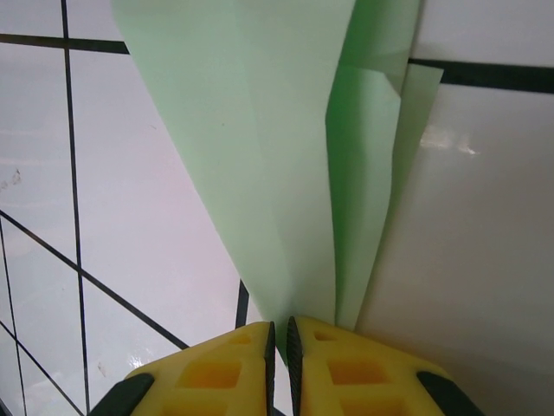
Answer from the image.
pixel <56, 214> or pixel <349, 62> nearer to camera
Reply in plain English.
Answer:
Pixel <349, 62> is closer to the camera.
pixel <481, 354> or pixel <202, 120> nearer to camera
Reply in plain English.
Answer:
Pixel <481, 354> is closer to the camera.
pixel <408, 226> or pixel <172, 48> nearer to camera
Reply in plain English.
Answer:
Pixel <408, 226> is closer to the camera.
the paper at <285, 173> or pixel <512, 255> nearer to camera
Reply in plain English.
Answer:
Pixel <512, 255> is closer to the camera.
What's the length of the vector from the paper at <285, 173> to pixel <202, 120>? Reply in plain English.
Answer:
Just about 0.031 m.
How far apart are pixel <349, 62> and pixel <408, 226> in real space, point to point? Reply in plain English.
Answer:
Estimated: 0.036 m.
